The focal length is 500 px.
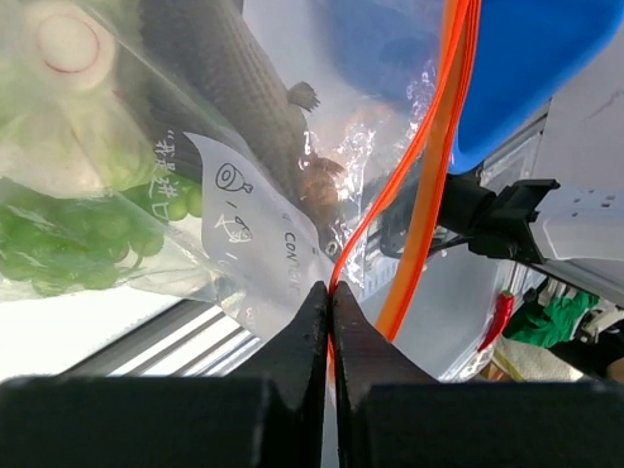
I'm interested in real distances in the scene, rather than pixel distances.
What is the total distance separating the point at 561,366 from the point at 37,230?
1814 mm

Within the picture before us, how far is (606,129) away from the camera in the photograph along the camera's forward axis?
0.71m

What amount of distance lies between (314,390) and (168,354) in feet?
1.14

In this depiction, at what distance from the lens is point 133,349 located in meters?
0.37

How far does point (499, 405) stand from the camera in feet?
0.11

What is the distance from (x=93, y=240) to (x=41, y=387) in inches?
9.67

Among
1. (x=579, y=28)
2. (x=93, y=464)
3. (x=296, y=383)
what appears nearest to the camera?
(x=93, y=464)

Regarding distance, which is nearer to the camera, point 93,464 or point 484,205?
point 93,464

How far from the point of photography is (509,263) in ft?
3.12

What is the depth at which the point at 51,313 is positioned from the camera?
0.30 m

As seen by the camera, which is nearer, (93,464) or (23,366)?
(93,464)

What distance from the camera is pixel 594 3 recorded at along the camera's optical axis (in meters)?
0.46

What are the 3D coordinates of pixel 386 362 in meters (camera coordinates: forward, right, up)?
(0.087, 0.013, -0.022)

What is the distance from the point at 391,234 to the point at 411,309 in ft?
0.59

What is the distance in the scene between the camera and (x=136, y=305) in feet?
1.15

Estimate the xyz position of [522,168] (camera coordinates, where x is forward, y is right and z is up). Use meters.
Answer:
(0.789, 0.341, 0.107)

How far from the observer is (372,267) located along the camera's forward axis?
22.35 inches
